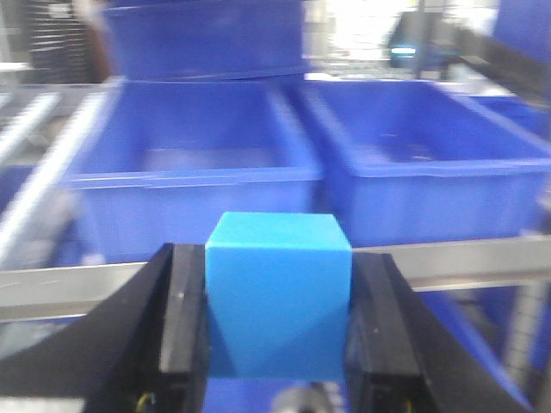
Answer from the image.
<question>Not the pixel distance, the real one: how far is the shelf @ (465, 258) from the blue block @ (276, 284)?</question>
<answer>0.704 metres</answer>
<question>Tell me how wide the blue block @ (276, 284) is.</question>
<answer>0.034 metres</answer>
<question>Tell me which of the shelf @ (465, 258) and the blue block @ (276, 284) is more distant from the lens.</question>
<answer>The shelf</answer>
